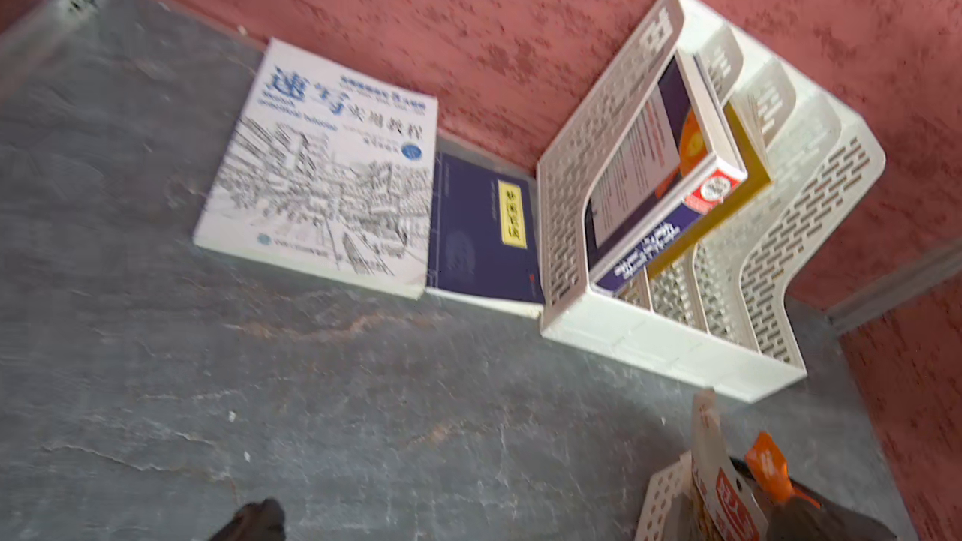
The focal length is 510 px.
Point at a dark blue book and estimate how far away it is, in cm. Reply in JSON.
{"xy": [484, 244], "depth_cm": 55.8}
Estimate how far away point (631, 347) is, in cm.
55.9
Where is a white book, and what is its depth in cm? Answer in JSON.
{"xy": [319, 199], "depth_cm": 47.3}
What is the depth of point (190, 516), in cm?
31.4
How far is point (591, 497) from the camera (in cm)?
46.9
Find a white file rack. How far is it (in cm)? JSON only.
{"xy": [699, 325], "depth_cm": 57.3}
